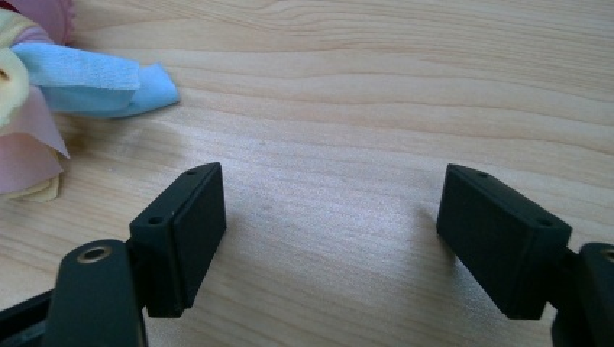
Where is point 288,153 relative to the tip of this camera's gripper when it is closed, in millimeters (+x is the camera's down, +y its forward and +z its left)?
(-14, 4, 15)

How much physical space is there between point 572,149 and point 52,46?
0.594 feet

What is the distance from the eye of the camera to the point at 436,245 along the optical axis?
0.101 meters

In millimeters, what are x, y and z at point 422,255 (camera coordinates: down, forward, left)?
(26, 99, -37)

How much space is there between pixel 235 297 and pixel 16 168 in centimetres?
7.7

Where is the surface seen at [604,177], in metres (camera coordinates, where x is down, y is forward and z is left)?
(0.001, 0.113, -0.108)

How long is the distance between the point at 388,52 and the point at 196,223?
11.6 centimetres

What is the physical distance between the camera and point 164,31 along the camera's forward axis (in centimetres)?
14.9

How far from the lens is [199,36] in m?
0.147

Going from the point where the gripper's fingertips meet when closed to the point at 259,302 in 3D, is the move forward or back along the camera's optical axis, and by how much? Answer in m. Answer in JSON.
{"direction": "back", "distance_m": 0.020}

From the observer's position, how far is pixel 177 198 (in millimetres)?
68

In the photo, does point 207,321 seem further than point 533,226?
Yes

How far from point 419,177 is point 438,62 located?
0.060m

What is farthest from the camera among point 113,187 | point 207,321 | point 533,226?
point 113,187

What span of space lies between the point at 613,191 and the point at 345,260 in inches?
3.89

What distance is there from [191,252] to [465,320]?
0.078m

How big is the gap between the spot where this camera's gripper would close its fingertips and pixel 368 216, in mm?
16

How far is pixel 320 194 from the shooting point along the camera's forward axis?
109 millimetres

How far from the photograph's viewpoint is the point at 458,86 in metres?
0.133

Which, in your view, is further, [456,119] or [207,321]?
[456,119]

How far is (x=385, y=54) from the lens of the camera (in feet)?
0.466

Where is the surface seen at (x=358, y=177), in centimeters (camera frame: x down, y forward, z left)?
(0.1, 11.2, -1.8)

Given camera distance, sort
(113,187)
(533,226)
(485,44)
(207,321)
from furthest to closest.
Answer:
(485,44)
(113,187)
(207,321)
(533,226)

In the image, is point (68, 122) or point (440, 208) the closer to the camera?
point (440, 208)

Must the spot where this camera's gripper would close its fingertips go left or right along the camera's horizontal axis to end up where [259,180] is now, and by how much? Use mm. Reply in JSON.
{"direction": "left", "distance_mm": 25}

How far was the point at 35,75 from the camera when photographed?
93mm

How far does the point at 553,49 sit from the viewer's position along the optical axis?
144 millimetres
